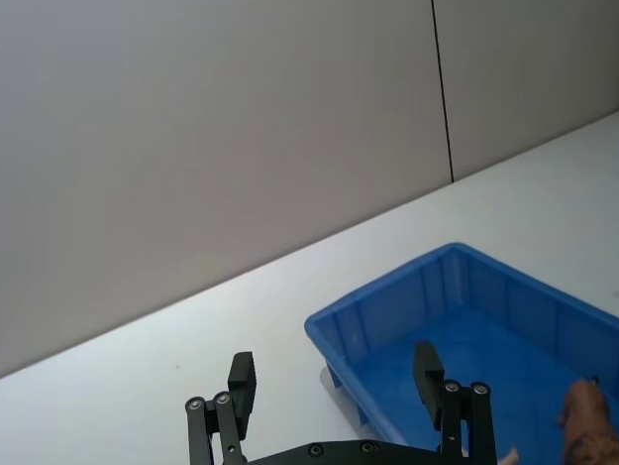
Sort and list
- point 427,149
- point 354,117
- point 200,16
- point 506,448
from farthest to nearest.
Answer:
point 427,149 > point 354,117 > point 200,16 > point 506,448

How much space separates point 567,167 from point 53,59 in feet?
2.37

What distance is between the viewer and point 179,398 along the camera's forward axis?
40.8 centimetres

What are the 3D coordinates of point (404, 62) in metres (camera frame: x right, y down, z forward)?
(0.141, -0.252, 0.576)

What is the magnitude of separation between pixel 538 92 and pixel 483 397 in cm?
70.1

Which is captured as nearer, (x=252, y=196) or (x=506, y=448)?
(x=506, y=448)

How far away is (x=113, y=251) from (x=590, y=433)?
52.3 cm

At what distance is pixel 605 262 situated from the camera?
1.346 feet

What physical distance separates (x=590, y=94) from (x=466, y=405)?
81.1cm

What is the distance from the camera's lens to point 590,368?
0.943 ft

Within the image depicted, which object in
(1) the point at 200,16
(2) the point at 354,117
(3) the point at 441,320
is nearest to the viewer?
(3) the point at 441,320

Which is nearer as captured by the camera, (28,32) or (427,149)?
(28,32)

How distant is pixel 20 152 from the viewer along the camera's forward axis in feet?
1.46

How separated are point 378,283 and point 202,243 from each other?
295 millimetres

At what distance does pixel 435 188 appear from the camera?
2.230ft

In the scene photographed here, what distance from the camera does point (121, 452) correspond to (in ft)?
1.21

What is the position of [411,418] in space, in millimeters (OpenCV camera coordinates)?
(82, 150, 313)

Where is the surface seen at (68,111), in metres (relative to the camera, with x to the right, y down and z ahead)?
(-0.278, -0.140, 0.448)

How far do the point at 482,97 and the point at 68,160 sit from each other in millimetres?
623

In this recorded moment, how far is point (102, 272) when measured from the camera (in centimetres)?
52.3

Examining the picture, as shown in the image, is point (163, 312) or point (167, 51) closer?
point (167, 51)

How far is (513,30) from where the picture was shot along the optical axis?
61.9cm

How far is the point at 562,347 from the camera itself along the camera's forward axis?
30.5 centimetres
